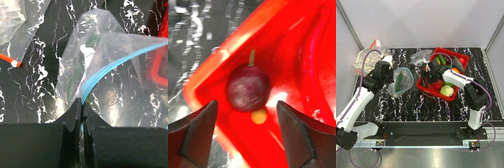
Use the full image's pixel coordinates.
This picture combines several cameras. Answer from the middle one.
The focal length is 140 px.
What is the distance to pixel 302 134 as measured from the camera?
0.260ft

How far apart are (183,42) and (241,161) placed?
20.0cm

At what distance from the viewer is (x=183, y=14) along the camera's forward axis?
20.9cm

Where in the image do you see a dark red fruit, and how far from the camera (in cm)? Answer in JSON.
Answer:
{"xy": [248, 86], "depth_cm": 14.9}

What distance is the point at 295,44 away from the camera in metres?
0.170

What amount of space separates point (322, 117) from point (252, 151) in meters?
0.104

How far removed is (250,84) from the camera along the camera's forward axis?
0.148 metres

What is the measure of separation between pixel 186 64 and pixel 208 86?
10.5 centimetres

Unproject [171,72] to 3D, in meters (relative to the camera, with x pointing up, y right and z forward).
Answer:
(0.021, -0.151, 0.250)

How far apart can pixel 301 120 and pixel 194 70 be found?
0.655 feet

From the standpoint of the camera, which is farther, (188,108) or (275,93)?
(188,108)

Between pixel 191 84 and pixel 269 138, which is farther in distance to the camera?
pixel 269 138

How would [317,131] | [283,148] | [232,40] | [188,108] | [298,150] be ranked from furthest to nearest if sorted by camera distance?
[188,108] → [283,148] → [232,40] → [298,150] → [317,131]

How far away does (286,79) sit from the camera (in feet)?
0.609

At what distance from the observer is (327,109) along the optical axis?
0.182 meters

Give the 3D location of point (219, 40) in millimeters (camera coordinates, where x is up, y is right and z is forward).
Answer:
(65, -48, 204)

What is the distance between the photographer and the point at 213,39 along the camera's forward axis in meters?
0.206

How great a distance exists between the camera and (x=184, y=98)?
0.845 ft
